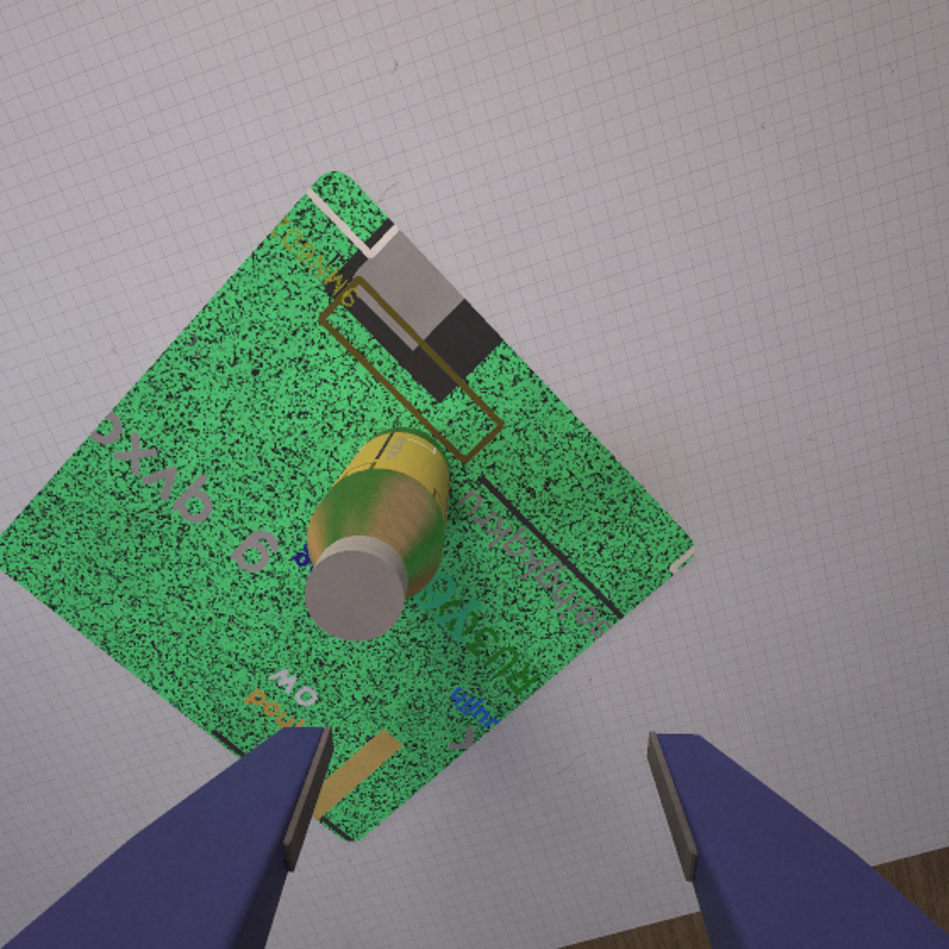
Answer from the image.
<question>Fingertips to the bottle: how far in centimeters?</question>
<answer>9.7 cm</answer>
<question>Fingertips to the spot at pixel column 63, row 12: how far in centimeters?</question>
<answer>35.3 cm</answer>
<question>Fingertips to the spot at pixel column 861, row 29: how far in centimeters?</question>
<answer>34.5 cm</answer>
<question>Fingertips to the spot at pixel column 573, row 263: how far in centimeters?</question>
<answer>24.7 cm</answer>
